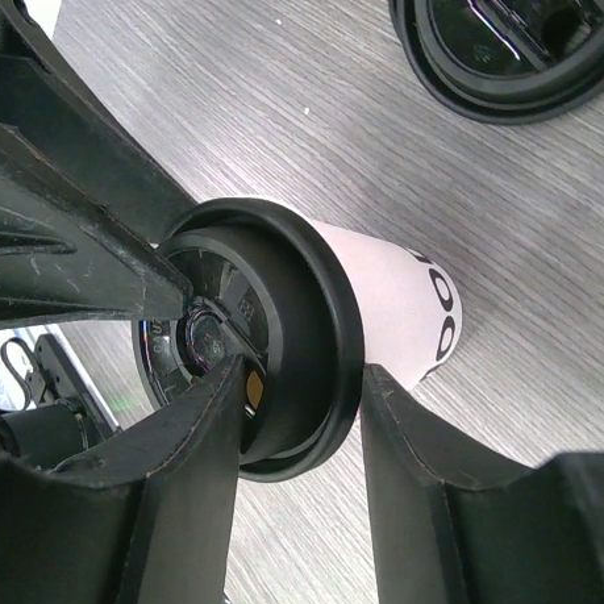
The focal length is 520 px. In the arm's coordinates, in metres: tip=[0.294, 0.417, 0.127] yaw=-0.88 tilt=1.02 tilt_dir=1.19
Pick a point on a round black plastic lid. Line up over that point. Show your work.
Round black plastic lid: at (498, 59)
Where the gripper would land: (301, 377)
Offset right in the image ≈ 0.033 m
Offset up in the image ≈ 0.106 m
Image right, in the arm's axes = (cos(yaw), sin(yaw)) = (cos(-0.88), sin(-0.88)) = (0.637, -0.771)
Image up, in the arm's axes = (-sin(yaw), cos(yaw)) = (0.771, 0.637)
Move = offset right × image right + offset up × image up = 0.033 × (0.637, -0.771) + 0.106 × (0.771, 0.637) = (0.103, 0.042) m
New position = tip + move = (0.294, 0.417) + (0.103, 0.042) = (0.397, 0.459) m
Distance to move = √(0.103² + 0.042²) = 0.111 m
Lined up already (within 0.02 m)? 0.111 ≥ 0.02, so no
